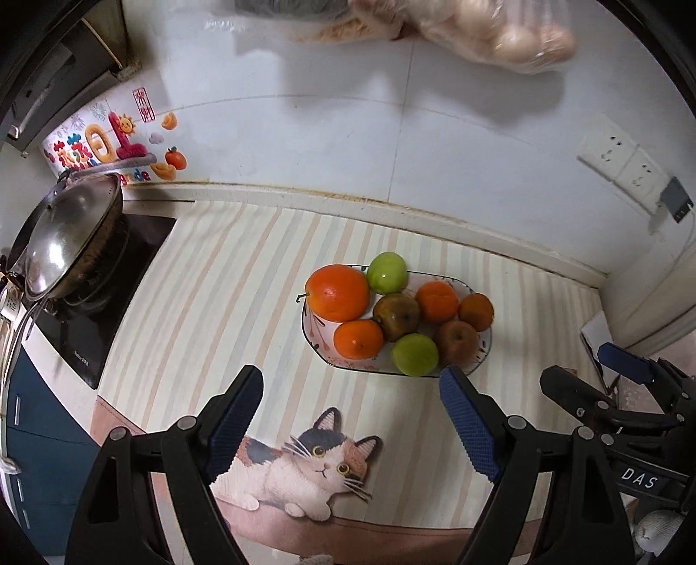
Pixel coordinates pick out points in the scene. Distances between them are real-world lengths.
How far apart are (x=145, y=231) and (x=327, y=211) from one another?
1.392ft

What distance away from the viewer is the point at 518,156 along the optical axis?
0.287m

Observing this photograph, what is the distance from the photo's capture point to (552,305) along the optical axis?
0.409 meters

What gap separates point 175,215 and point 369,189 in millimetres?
427

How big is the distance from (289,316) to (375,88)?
342 millimetres

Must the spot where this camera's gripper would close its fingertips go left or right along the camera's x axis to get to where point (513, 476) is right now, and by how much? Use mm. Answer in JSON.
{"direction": "right", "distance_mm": 43}

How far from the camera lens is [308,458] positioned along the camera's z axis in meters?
0.296

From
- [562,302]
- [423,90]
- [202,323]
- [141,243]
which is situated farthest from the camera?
[141,243]

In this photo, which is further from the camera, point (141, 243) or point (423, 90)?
point (141, 243)

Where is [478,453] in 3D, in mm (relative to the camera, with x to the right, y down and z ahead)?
(43, 53, 71)

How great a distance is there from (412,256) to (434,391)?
22.6 centimetres

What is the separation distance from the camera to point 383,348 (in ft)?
1.179

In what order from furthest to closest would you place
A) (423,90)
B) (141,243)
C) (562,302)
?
1. (141,243)
2. (562,302)
3. (423,90)

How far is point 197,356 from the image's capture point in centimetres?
35.1

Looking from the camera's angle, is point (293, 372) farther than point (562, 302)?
No

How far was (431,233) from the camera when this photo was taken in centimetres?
46.6

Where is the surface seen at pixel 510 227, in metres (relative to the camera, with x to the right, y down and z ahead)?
(0.290, -0.122, 0.411)

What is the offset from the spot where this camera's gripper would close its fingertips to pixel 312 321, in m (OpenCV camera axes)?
(-0.051, 0.002, 0.235)

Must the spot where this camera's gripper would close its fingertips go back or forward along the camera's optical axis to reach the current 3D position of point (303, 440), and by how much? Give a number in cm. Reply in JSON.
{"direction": "forward", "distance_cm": 17.7}

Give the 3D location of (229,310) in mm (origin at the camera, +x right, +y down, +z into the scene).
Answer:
(-189, 24, 389)

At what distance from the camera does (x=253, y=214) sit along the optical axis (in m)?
0.484

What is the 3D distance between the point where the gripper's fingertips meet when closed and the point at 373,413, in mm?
233

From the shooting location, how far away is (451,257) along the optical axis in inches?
17.68

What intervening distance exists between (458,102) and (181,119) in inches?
17.74

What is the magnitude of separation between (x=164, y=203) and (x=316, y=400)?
573 mm

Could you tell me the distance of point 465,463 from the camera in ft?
0.954

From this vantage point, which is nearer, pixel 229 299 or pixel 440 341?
pixel 440 341
